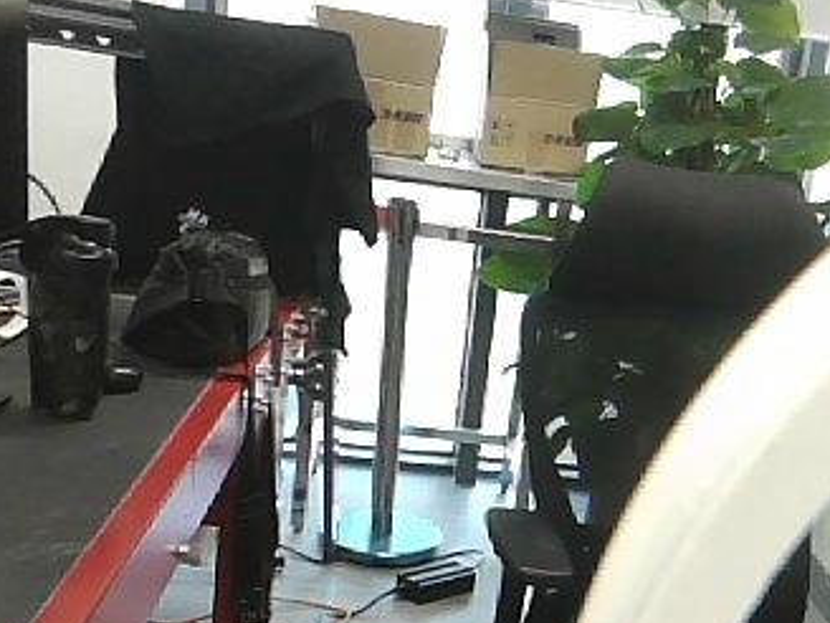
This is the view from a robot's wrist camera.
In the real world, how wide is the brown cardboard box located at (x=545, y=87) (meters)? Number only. 0.21
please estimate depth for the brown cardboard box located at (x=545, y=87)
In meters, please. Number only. 2.96
